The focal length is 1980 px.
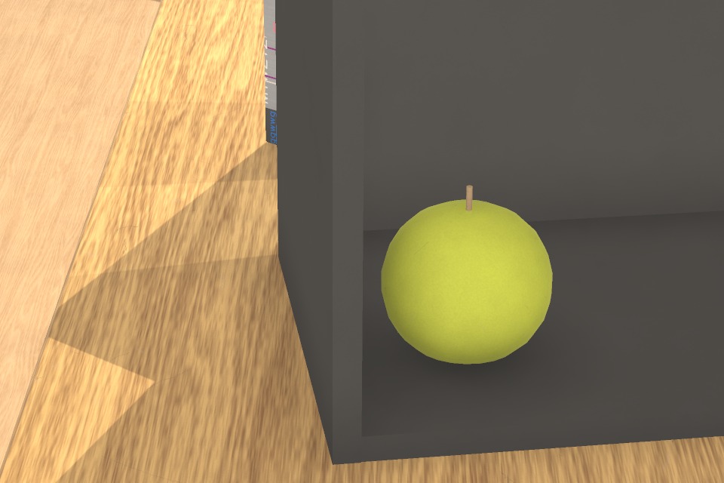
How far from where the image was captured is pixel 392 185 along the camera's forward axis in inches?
36.75

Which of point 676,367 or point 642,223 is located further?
point 642,223

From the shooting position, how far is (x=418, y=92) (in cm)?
91.6

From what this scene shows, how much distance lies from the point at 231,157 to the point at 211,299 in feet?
0.559

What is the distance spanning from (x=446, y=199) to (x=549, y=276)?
0.145 meters

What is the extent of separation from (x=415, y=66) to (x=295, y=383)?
17.1 centimetres

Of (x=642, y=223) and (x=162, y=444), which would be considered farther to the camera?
(x=642, y=223)

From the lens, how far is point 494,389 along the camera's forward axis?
0.801 meters

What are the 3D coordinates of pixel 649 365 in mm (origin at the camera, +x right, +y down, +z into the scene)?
(119, 51, 820)

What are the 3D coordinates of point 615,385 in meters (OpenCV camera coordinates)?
(0.103, 0.058, 0.804)

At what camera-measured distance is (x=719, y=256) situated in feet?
3.010

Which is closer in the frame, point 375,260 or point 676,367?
point 676,367

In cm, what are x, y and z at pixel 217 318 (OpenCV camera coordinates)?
(-6.4, 3.4, 88.2)

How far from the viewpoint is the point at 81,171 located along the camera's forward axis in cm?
268.8

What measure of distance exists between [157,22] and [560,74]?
0.408 metres

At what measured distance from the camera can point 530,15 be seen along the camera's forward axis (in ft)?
2.980

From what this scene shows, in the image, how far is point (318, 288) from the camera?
2.564 ft

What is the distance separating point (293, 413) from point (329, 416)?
0.038m

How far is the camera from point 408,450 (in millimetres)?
771

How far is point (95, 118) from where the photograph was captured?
287.2 cm

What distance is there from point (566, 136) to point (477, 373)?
0.554ft
